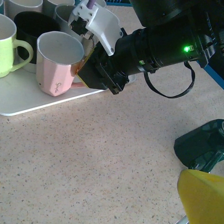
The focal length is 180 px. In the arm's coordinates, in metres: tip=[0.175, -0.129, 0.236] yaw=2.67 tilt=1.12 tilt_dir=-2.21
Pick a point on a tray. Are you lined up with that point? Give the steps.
Tray: at (15, 96)
Going straight down, the gripper lands at: (39, 218)
Error right in the picture ≈ -0.081 m
Error up in the picture ≈ 0.214 m
Picture right, in the arm's axes = (cos(yaw), sin(yaw)) = (cos(2.67), sin(2.67)) = (-0.891, 0.454)
Picture up, in the arm's axes = (-sin(yaw), cos(yaw)) = (-0.454, -0.891)
Move = error right × picture right + error up × picture up = -0.081 × (-0.891, 0.454) + 0.214 × (-0.454, -0.891) = (-0.025, -0.227) m
Goal = tip + move = (0.175, -0.129) + (-0.025, -0.227) = (0.150, -0.356) m
Length of the move = √((-0.025)² + (-0.227)²) = 0.228 m
Lined up (within 0.02 m)? 0.228 ≥ 0.02, so no
